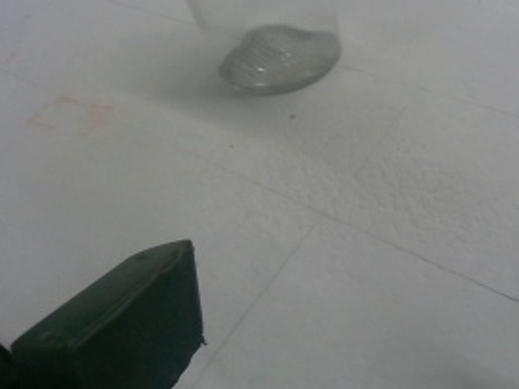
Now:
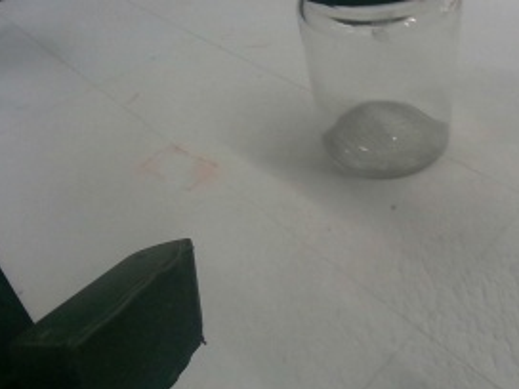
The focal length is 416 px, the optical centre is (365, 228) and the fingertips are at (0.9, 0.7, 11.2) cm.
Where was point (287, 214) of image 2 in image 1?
[189, 140]
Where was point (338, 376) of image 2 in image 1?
[252, 266]
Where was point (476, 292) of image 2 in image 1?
[375, 175]
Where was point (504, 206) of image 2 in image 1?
[397, 99]
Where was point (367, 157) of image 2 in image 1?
[263, 76]
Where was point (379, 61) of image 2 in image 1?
out of view
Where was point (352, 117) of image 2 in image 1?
[243, 43]
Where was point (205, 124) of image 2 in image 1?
[93, 72]
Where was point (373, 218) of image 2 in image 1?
[273, 129]
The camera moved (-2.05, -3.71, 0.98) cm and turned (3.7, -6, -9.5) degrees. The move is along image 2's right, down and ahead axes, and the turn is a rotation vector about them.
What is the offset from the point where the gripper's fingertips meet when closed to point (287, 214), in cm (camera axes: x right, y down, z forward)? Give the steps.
Match in image 1: (189, 140)
Lens distortion: small
With the camera's turn undone = (189, 140) rotated by (-3.7, 6, 9.5) degrees = (254, 147)
Shift in y = 147 - 214 = -67 px
Pixels from centre = 147 - 228 = -81 px
Depth = (focal length · move down - pixels from centre · move ahead) / shift = (416 · (-3.71) - (-81) · 0.98) / (-67) = (-1543.36 - (-79.38)) / (-67) = -1463.98 / (-67) = 21.9 cm
Right of the camera = (x - centre x) · depth / focal length = (287 - 365) · 21.9 / 416 = -4.1 cm
Down from the camera = (y - centre y) · depth / focal length = (214 - 228) · 21.9 / 416 = -0.7 cm
Offset = (right, down, depth) - fingertips = (-4.1, -0.7, 21.9) - (0.9, 0.7, 11.2) = (-5.0, -1.4, 10.7) cm
Between the fingers? no
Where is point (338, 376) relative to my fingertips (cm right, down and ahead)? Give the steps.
Match in image 1: (252, 266)
Lens distortion: small
With the camera's turn undone = (252, 266) rotated by (-3.7, 6, 9.5) degrees = (290, 277)
Shift in y = 277 - 376 = -99 px
Pixels from centre = 277 - 228 = 49 px
Depth = (focal length · move down - pixels from centre · move ahead) / shift = (416 · (-3.71) - 49 · 0.98) / (-99) = (-1543.36 - 48.02) / (-99) = -1591.38 / (-99) = 16.1 cm
Right of the camera = (x - centre x) · depth / focal length = (338 - 365) · 16.1 / 416 = -1.0 cm
Down from the camera = (y - centre y) · depth / focal length = (376 - 228) · 16.1 / 416 = 5.7 cm
Offset = (right, down, depth) - fingertips = (-1.0, 5.7, 16.1) - (0.9, 0.7, 11.2) = (-1.9, 5.0, 4.9) cm
Between the fingers? no
